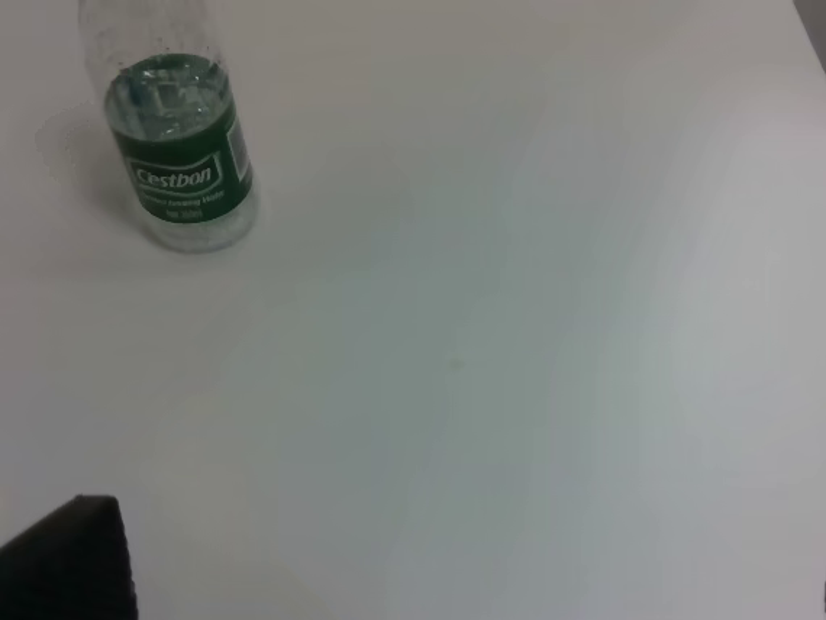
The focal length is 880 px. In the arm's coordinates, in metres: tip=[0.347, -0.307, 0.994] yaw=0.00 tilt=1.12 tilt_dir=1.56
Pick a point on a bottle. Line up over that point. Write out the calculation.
Bottle: at (155, 65)
Where the gripper would land: below the image
Error right in the image ≈ -0.120 m
Error up in the image ≈ 0.270 m
Image right, in the arm's axes = (cos(yaw), sin(yaw)) = (cos(0.00), sin(0.00)) = (1.000, 0.000)
Image up, in the arm's axes = (-sin(yaw), cos(yaw)) = (0.000, 1.000)
Move = error right × image right + error up × image up = -0.120 × (1.000, 0.000) + 0.270 × (0.000, 1.000) = (-0.120, 0.270) m
Goal = tip + move = (0.347, -0.307) + (-0.120, 0.270) = (0.227, -0.037) m
Length of the move = √((-0.120)² + 0.270²) = 0.295 m
Lined up before moving (within 0.02 m)? 0.295 ≥ 0.02, so no
